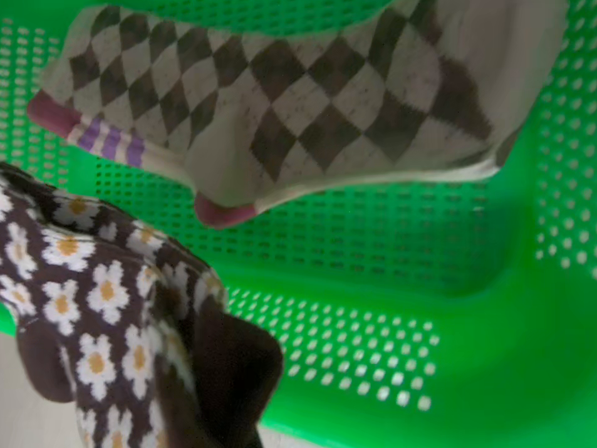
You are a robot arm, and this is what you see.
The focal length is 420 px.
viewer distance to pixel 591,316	0.165m
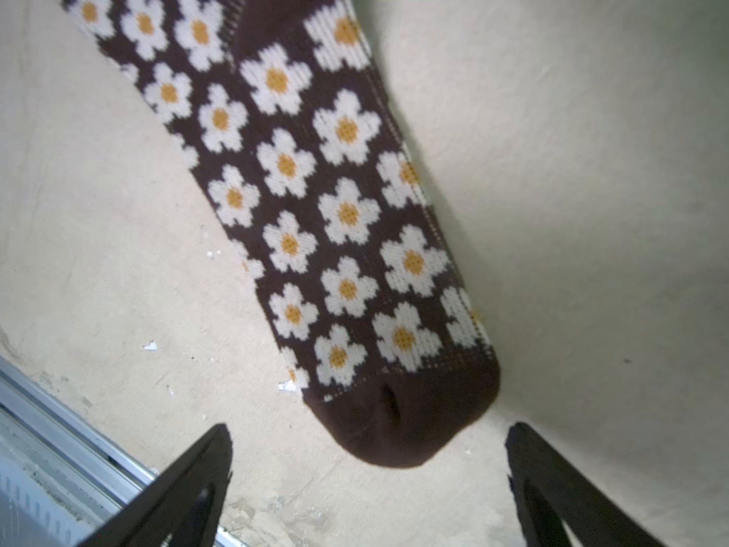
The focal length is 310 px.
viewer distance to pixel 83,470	0.217m
